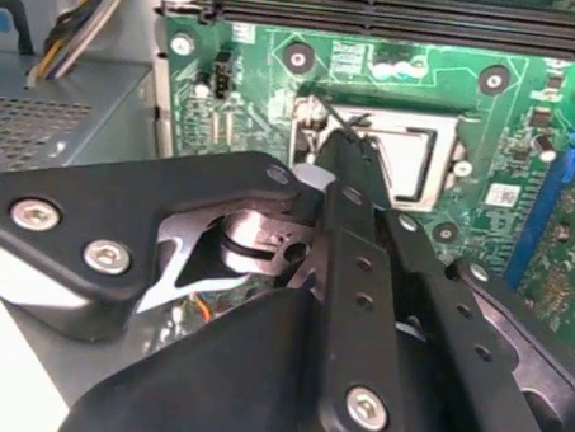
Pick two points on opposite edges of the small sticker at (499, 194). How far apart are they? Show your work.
True size ≈ 1.4 cm
Edge pixels: (487, 193), (518, 197)
Size in pixels = √((518 - 487)² + (197 - 193)²) = 31 px
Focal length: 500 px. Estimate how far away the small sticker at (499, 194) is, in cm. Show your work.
Depth = focal length × true size / size in pixels = 500 × 1.4 / 31 = 22.6 cm
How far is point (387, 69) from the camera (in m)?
0.189
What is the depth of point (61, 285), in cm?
6.6
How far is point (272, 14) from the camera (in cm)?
17.6
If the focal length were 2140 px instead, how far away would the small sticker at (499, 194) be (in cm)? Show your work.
Depth = focal length × true size / size in pixels = 2140 × 1.4 / 31 = 96.6 cm
